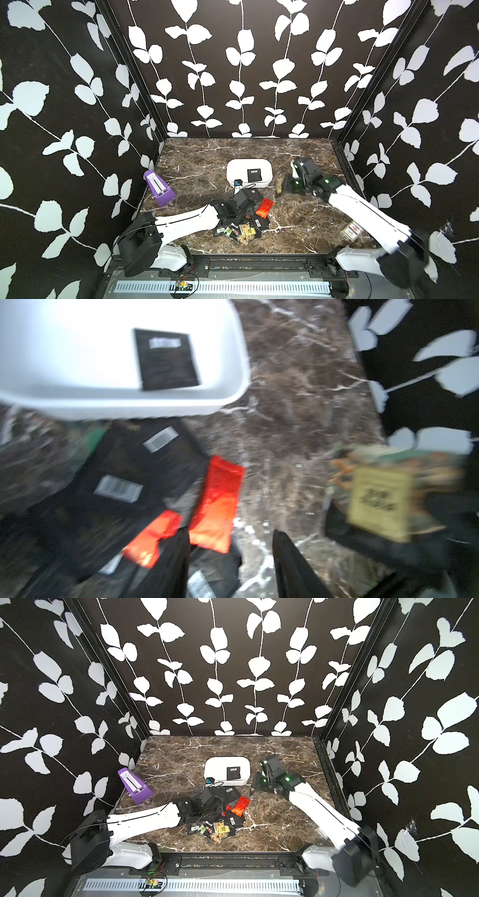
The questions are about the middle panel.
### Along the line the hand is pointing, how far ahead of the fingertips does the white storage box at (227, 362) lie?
roughly 19.4 cm

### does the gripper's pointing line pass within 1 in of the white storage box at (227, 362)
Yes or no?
no

